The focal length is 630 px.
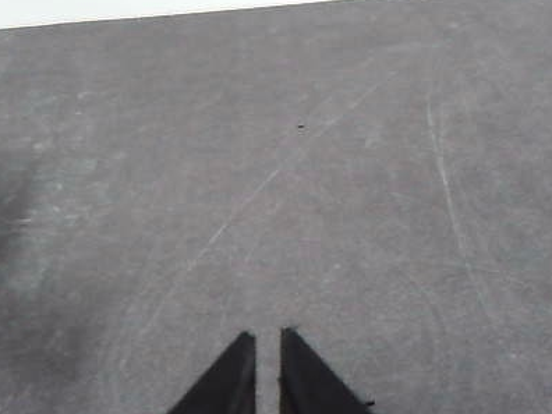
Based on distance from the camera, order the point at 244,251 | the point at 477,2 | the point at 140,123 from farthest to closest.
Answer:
the point at 477,2
the point at 140,123
the point at 244,251

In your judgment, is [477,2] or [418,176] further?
[477,2]

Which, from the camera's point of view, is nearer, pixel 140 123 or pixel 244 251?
pixel 244 251

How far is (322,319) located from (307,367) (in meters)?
0.19

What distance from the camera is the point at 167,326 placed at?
0.968ft

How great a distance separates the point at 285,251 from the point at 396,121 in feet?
0.55

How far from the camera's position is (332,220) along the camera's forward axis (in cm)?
36.1

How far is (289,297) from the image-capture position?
30.9 centimetres

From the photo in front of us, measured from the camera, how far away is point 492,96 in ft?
1.59

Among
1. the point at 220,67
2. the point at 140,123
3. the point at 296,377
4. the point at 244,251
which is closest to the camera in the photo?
the point at 296,377

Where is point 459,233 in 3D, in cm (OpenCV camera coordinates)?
(10.0, 1.4, 34.6)

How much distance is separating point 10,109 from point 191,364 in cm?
32.2

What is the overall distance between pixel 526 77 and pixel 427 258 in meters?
0.26

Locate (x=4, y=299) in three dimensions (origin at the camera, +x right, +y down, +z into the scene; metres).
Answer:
(-0.136, 0.046, 0.316)

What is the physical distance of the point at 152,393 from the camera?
26.3cm

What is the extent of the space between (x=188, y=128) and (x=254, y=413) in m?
0.36

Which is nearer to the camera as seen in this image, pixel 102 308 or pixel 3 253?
pixel 102 308

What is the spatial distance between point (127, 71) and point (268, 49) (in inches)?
5.18

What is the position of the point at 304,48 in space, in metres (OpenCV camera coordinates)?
(0.027, -0.149, 0.587)

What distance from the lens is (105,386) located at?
0.878 ft

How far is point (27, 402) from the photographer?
26.3 cm

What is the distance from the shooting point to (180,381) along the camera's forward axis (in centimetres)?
26.9

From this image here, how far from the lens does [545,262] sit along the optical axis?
32.3 cm
